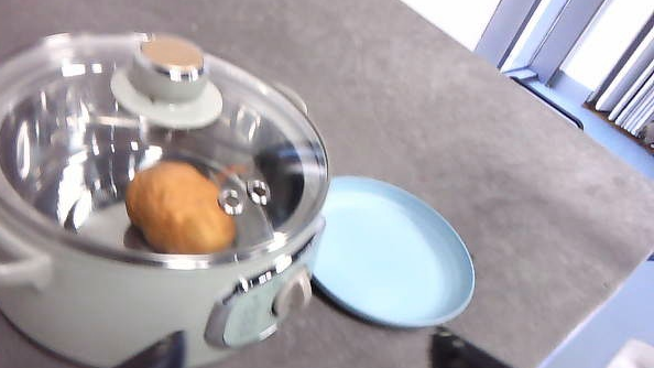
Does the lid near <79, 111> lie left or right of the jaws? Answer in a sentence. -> I'm going with left.
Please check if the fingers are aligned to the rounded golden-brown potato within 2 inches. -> no
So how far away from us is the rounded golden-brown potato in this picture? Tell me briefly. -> Approximately 14.1 inches.
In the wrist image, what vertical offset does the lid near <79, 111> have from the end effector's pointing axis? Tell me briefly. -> 1.3 inches up in the wrist view.
